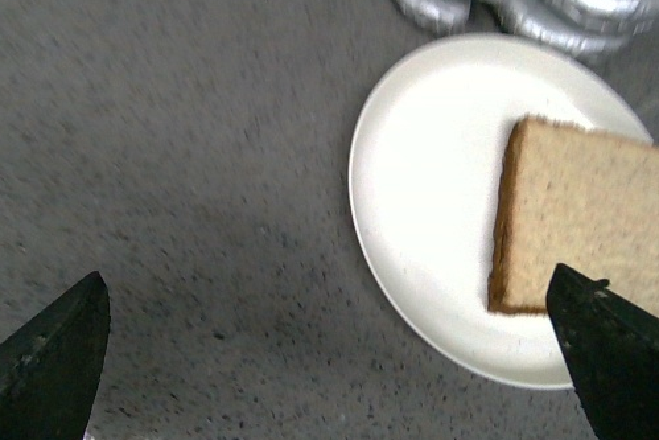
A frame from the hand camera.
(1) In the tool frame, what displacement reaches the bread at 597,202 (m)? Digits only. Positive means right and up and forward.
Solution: (0.161, -0.076, 0.157)
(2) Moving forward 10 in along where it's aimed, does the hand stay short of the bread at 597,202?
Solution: No
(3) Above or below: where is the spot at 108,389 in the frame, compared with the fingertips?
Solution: Below
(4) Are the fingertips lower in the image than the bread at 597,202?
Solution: Yes
